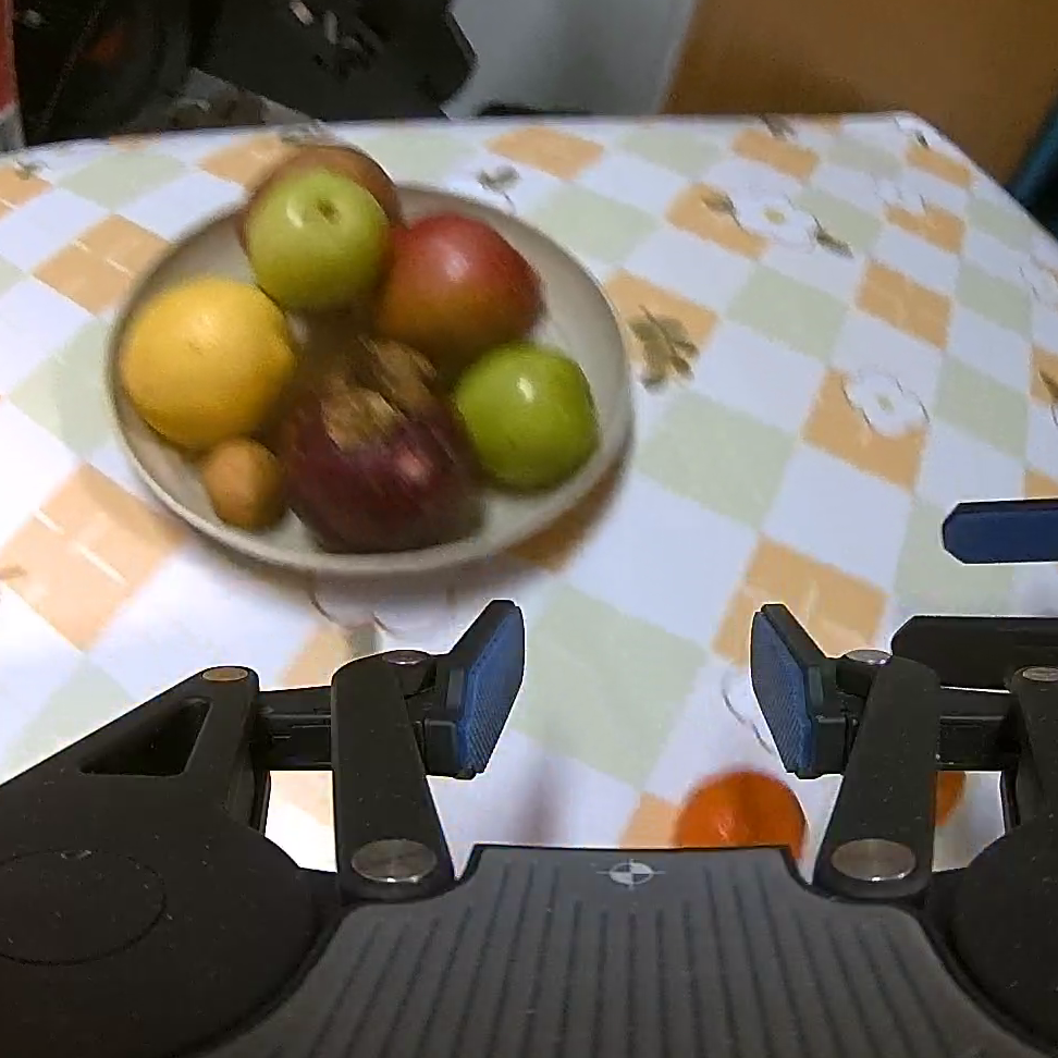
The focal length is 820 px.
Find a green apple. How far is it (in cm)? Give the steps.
Position in the image: (525, 402)
Opposite edges: (500, 348), (559, 481)
Size in pixels = sqrt((559 - 500)**2 + (481 - 348)**2) = 145 px
Physical size ~ 4.7 cm
Distance from the camera = focal length * physical size / size in pixels = 820 * 4.7 / 145 = 26.6 cm
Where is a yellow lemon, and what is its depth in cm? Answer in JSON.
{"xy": [204, 363], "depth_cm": 22.0}
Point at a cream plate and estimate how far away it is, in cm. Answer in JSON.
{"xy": [579, 323], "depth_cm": 32.5}
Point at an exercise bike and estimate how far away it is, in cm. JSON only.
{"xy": [119, 3], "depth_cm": 81.4}
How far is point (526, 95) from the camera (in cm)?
123.6
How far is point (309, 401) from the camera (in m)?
0.220
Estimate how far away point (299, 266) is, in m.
0.234
